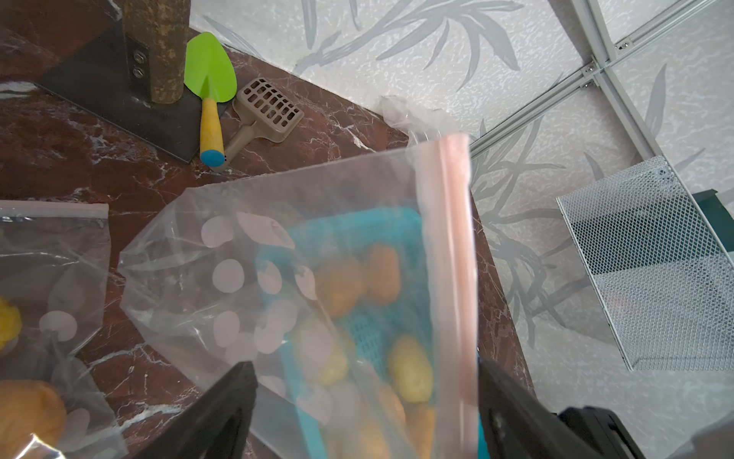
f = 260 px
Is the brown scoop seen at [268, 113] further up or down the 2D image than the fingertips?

Up.

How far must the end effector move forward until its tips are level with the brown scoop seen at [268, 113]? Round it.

0.36 m.

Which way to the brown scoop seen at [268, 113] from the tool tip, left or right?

Left.

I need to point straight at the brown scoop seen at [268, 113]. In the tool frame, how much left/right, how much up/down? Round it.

0.15 m left, 0.06 m up.

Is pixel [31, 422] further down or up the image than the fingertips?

Down.

